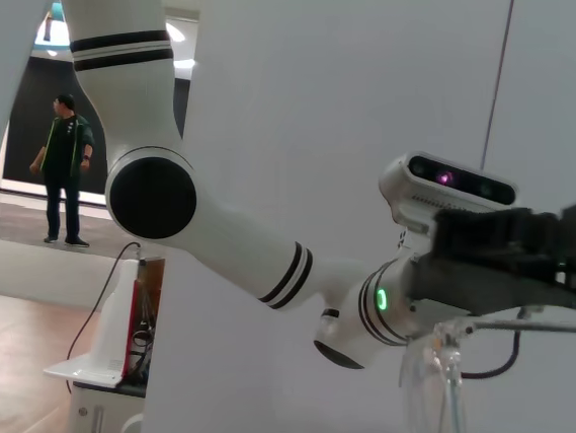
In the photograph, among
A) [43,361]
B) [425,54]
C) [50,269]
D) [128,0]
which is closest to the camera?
[128,0]

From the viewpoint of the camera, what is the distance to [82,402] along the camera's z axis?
6.822ft

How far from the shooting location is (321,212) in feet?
2.631

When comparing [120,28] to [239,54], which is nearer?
[120,28]

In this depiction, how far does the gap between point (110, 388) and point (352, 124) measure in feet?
5.159

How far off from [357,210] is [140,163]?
1.317 ft

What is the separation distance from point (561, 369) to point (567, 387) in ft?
0.080

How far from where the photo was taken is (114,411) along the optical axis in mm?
2057

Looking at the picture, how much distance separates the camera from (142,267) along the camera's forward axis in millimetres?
2018

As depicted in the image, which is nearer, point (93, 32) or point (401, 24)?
point (93, 32)

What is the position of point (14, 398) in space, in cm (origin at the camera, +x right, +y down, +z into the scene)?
(-106.1, 70.5, 244.9)

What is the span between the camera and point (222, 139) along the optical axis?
2.679 ft

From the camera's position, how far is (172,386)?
0.860 m

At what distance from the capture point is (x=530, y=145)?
2.446 feet

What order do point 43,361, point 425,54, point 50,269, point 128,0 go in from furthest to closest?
1. point 50,269
2. point 43,361
3. point 425,54
4. point 128,0

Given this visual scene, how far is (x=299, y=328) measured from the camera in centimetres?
82.0

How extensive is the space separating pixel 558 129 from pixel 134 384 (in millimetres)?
1692

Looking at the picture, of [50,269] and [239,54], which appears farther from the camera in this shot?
[50,269]

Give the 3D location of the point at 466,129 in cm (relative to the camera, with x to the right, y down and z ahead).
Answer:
(22.2, -10.9, 75.8)

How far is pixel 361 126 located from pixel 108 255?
387.5cm

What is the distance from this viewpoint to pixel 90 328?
3.221m

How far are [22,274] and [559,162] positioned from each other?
3835 mm

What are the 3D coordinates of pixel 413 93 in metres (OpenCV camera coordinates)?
(0.158, -0.154, 0.766)
